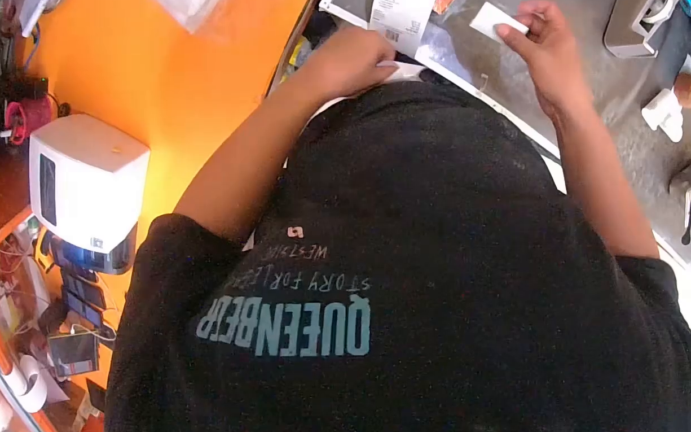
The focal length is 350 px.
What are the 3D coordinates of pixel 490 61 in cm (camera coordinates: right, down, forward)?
(22.4, -24.6, 47.8)

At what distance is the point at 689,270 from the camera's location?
6.558 feet

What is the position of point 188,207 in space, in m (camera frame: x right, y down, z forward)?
(-0.166, -0.006, 0.339)

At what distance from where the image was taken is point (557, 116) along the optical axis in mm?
316

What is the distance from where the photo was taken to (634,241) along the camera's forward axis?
27.7cm

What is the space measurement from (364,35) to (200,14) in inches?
11.52

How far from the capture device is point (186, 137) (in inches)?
22.11

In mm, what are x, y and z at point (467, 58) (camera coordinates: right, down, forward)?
(185, -248, 480)

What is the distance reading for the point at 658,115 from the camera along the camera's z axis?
0.475 meters

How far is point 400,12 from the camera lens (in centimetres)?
40.5

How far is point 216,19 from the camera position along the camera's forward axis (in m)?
0.461

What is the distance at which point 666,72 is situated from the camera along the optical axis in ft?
1.442

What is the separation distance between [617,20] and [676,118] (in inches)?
10.67

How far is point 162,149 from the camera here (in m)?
0.571
